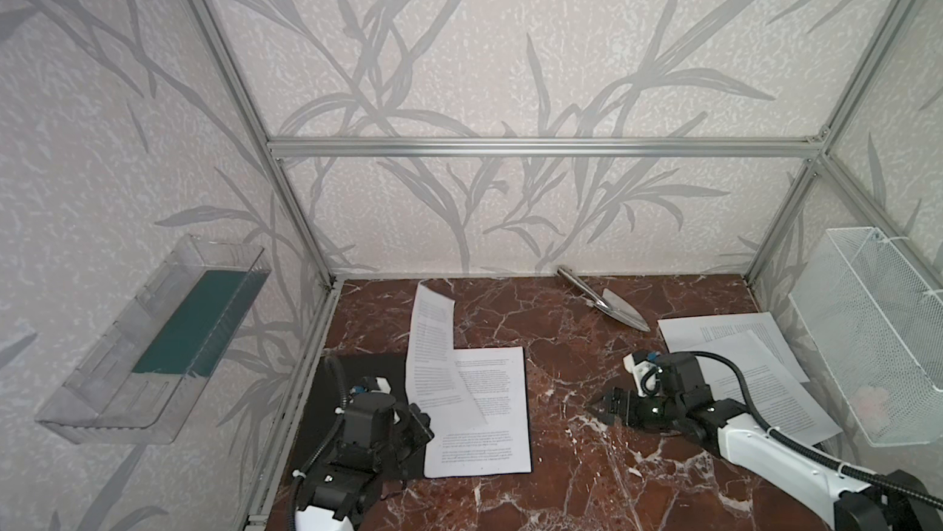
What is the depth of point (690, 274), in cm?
126.6
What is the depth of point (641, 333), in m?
1.121
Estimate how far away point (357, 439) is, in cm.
58.9
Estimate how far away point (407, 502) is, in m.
0.856
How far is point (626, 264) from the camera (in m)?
1.264
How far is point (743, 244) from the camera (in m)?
1.208
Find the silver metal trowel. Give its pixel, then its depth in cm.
(612, 302), 116.8 cm
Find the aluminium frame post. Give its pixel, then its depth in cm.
(315, 252), 117.4 cm
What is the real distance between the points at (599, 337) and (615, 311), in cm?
9.3
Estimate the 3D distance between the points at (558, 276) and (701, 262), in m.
0.413
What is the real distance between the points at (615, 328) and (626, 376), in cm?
14.0
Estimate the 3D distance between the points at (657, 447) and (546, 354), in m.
0.324
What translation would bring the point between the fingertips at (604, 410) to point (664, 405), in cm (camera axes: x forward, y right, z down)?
-11.7, 7.9, -3.3
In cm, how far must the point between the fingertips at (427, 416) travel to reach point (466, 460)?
15.3
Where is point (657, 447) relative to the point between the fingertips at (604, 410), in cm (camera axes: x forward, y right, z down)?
5.6, 12.1, 8.9
